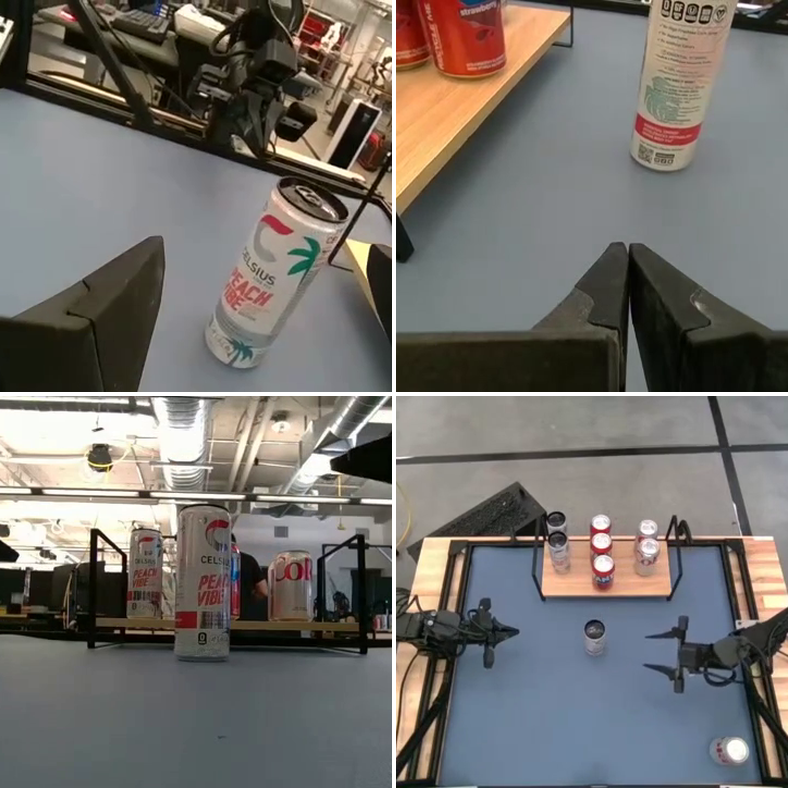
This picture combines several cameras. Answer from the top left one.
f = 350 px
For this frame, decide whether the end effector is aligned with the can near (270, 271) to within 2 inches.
no
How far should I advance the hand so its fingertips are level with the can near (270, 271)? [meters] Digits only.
0.114
